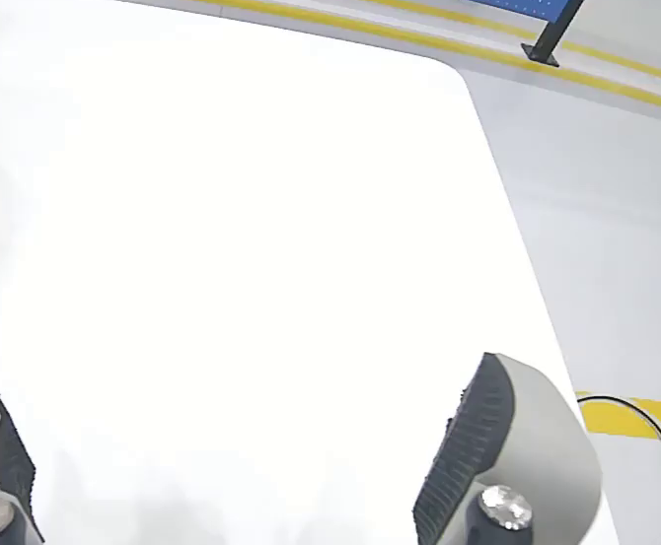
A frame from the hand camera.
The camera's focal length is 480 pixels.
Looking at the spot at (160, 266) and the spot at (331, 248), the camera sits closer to the spot at (160, 266).
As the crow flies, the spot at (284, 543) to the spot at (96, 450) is 85 mm.
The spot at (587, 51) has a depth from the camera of 2344 mm.
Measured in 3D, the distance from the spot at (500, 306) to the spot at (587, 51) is 2497 mm.
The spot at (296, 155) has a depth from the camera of 332 mm.
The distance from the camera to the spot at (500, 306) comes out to 293 mm.
